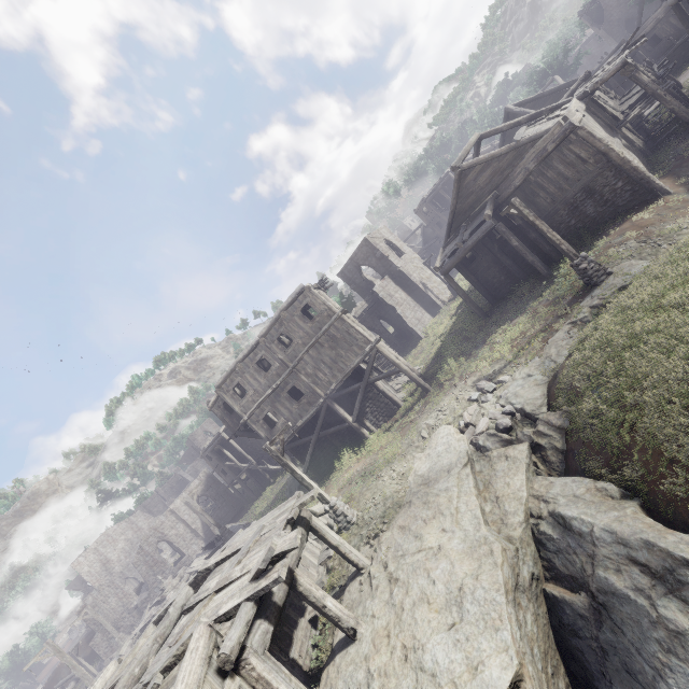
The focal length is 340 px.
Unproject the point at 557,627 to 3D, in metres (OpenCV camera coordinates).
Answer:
(4.57, 6.07, 7.40)

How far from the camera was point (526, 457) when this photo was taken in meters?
10.4

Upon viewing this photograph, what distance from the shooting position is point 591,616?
670 cm

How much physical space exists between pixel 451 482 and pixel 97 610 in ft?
180

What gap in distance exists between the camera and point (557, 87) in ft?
85.1

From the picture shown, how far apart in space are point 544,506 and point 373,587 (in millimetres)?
5054

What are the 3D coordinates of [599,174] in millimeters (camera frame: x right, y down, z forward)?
(12472, -8306, 16875)

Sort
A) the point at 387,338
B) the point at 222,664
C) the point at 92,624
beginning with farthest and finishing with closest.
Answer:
the point at 92,624
the point at 387,338
the point at 222,664

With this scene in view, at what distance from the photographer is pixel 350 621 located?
8266 millimetres

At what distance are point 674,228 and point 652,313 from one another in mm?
8443

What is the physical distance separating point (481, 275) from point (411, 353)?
40.1 ft

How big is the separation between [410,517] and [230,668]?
6.78 m

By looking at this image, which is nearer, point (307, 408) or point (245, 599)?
point (245, 599)

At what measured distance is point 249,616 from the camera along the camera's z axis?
639 centimetres

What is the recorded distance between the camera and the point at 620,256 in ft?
46.7

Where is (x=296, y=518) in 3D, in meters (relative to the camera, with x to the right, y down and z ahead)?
(-1.35, 4.91, 9.73)

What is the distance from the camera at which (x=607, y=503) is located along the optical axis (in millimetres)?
7422

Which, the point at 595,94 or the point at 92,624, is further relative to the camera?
the point at 92,624

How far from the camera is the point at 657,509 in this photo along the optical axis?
6773 millimetres

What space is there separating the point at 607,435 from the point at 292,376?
16.7 m

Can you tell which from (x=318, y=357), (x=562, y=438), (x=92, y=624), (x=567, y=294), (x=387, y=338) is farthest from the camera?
(x=92, y=624)

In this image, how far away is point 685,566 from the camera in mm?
5348

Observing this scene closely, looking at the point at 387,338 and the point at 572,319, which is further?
the point at 387,338
